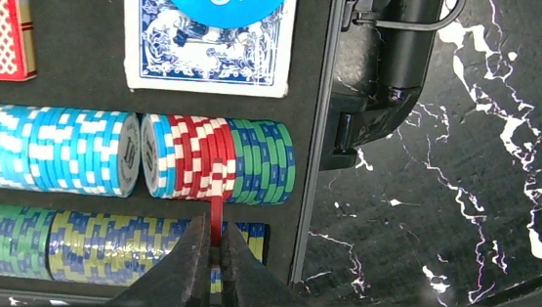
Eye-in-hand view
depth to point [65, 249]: 18.6 centimeters
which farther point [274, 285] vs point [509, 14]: Point [509, 14]
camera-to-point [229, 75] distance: 17.0 centimeters
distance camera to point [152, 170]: 17.8 centimeters
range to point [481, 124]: 24.8 centimeters
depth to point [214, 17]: 14.6 centimeters
